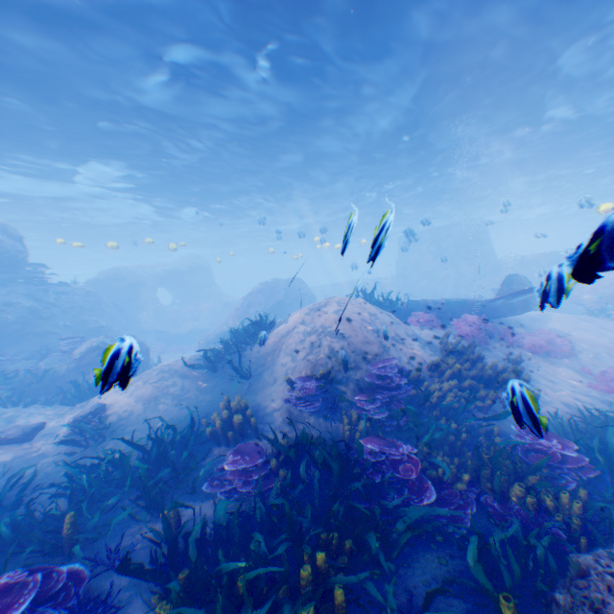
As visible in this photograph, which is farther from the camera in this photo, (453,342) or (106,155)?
(106,155)

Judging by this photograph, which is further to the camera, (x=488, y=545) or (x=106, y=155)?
(x=106, y=155)

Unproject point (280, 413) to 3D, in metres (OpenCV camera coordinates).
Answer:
(-0.67, 2.69, 7.79)

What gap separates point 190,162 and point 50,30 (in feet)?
30.6

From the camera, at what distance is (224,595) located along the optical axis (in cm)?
353

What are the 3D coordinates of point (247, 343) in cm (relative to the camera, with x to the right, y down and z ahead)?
(-222, 137, 1135)

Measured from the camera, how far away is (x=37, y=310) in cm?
1686

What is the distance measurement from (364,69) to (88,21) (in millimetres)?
9352

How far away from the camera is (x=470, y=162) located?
850 inches

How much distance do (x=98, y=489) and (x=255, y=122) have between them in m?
15.7

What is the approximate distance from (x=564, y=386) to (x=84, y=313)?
83.6 ft

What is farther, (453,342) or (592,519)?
(453,342)

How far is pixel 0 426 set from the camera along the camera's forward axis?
374 inches

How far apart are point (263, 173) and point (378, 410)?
61.8 ft

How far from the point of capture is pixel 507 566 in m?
4.14

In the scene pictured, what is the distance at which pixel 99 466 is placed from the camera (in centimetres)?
670

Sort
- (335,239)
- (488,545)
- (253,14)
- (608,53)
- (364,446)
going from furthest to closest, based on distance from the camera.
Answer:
(335,239), (608,53), (253,14), (364,446), (488,545)

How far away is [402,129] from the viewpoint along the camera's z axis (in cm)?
1664

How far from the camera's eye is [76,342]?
48.3 ft

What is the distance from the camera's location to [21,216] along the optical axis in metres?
26.7

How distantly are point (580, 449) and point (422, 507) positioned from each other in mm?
5047

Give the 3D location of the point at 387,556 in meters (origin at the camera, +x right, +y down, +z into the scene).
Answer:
(1.15, 3.60, 4.42)

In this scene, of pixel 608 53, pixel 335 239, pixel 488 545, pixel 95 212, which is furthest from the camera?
pixel 335 239
